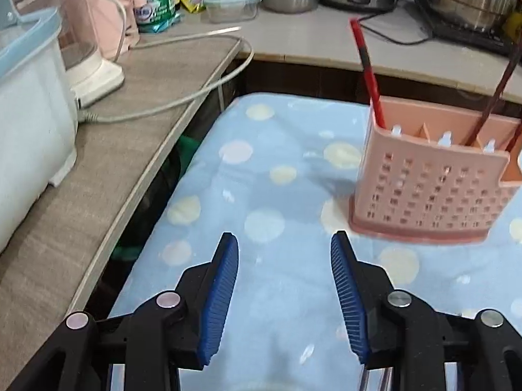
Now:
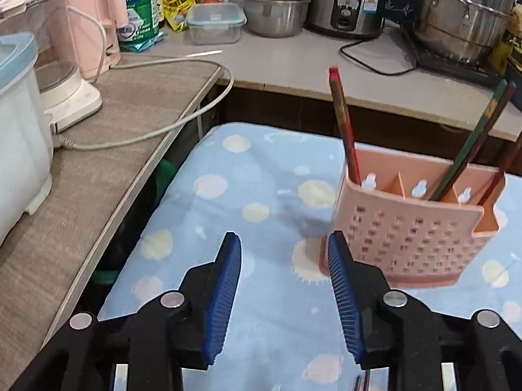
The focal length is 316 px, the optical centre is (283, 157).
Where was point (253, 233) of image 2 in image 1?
[281, 195]
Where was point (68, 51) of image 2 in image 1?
[87, 32]
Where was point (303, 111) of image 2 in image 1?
[323, 83]
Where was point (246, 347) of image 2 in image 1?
[276, 307]
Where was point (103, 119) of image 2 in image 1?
[126, 94]
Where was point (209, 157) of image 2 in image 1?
[232, 126]
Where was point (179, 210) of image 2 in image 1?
[205, 177]
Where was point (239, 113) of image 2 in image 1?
[260, 86]
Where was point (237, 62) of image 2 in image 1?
[256, 37]
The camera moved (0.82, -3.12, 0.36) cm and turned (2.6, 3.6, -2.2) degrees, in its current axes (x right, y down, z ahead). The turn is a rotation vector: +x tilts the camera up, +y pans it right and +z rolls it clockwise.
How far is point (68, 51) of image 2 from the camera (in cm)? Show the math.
Match in image 1: (87, 32)
Lens distortion: too large to triangulate
Depth by eye ~ 44.8 cm
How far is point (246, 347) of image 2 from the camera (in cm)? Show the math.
Match in image 1: (276, 307)
Lens distortion: too large to triangulate
Depth by eye ~ 27.7 cm
